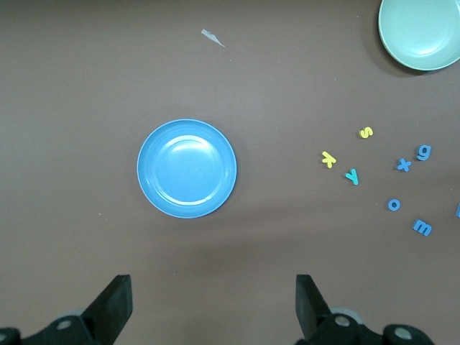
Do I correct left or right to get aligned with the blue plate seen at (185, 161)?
Left
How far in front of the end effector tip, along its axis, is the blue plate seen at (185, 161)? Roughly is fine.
41 cm
